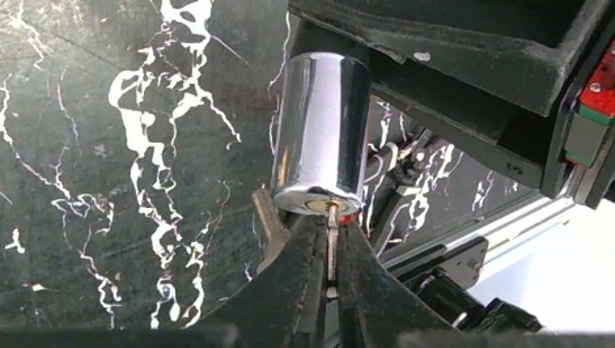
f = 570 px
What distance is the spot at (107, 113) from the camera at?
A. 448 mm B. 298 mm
B. 298 mm
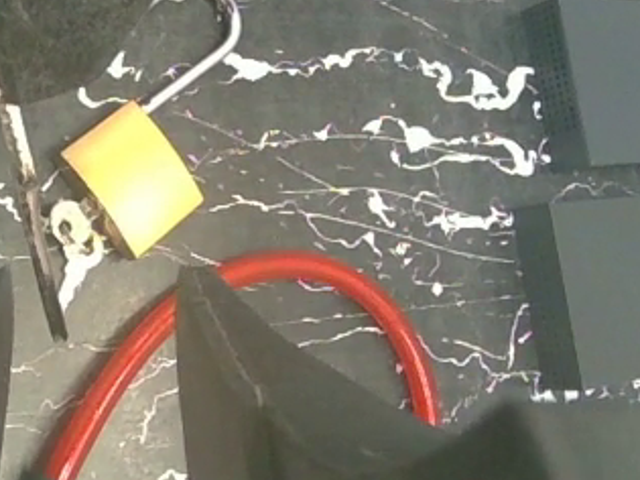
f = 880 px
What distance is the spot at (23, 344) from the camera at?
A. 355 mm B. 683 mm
A. 355 mm
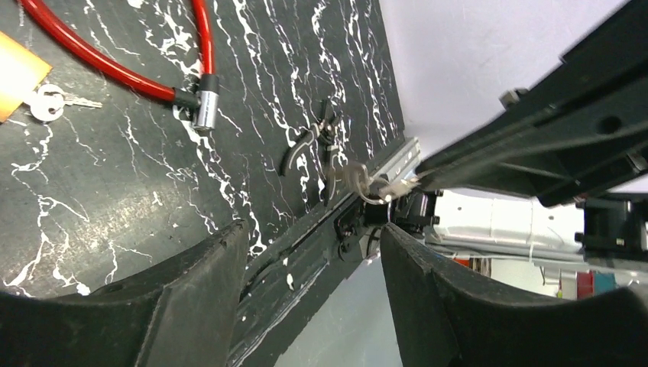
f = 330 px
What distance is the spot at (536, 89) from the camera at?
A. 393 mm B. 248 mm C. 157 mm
C. 157 mm
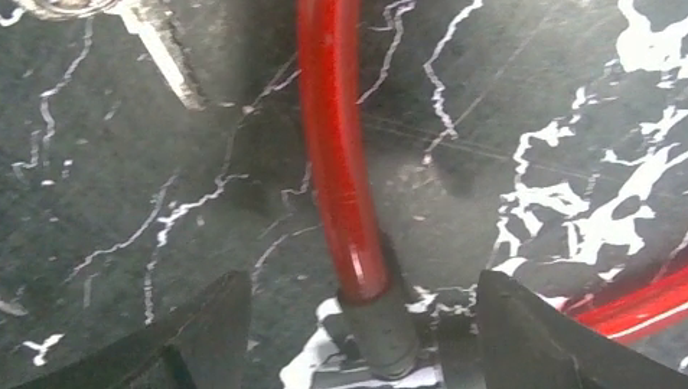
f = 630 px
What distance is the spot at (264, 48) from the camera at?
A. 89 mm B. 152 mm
B. 152 mm
